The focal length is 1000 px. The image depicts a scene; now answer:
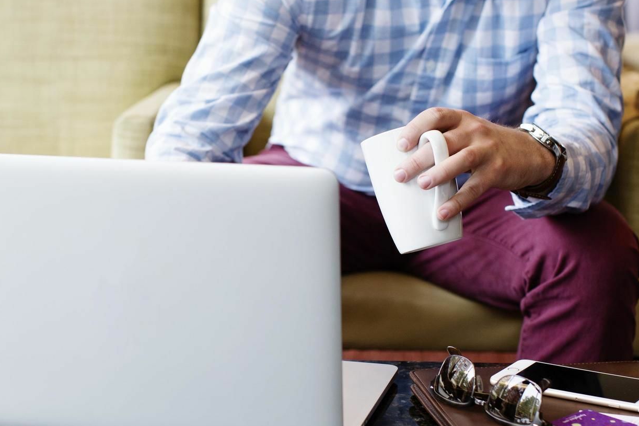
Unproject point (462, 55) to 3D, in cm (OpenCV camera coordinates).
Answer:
(20, -22, 142)

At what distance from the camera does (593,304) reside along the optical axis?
48.4 inches

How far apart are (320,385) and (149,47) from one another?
123 cm

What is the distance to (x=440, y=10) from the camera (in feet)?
4.59

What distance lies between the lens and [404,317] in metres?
1.42

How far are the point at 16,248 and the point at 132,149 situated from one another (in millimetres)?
752

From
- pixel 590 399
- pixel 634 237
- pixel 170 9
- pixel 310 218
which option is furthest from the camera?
pixel 170 9

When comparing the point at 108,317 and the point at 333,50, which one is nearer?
the point at 108,317

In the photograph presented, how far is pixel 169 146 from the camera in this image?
130 cm

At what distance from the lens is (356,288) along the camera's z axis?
4.66 feet

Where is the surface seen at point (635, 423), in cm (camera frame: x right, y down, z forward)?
(24, 16, 79)

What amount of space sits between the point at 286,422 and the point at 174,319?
12 cm

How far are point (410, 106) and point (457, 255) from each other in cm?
23

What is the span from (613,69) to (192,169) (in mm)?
803

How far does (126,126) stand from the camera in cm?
150

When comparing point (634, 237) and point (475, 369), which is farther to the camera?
point (634, 237)

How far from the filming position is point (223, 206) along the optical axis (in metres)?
0.71

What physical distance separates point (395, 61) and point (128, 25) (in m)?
0.64

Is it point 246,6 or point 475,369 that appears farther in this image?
point 246,6

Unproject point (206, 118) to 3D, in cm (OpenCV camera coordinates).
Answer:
(-15, -13, 135)

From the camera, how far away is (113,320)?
2.49ft

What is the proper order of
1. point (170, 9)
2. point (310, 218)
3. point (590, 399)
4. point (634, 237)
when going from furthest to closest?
point (170, 9)
point (634, 237)
point (590, 399)
point (310, 218)

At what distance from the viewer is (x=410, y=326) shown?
1426 millimetres
